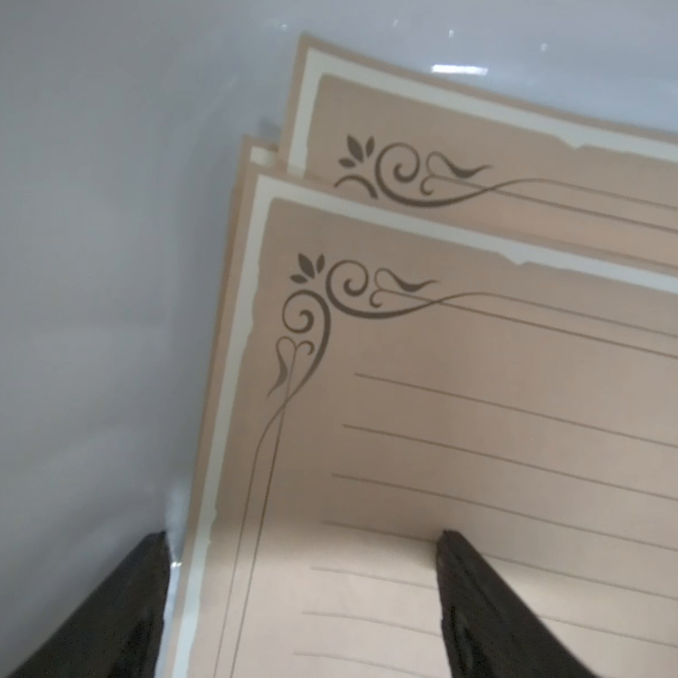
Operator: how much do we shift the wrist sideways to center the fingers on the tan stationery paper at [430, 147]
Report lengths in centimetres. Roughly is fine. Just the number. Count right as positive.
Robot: +3
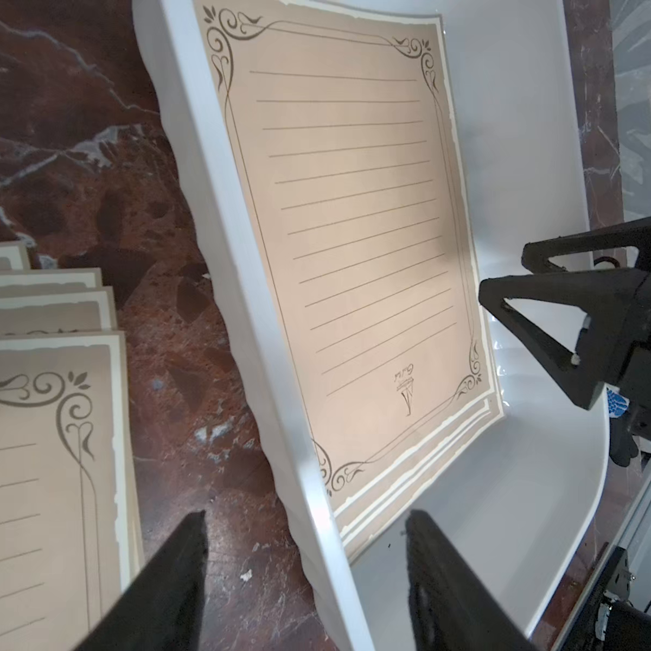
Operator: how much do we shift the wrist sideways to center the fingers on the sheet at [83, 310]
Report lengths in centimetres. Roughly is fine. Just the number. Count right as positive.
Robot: -8
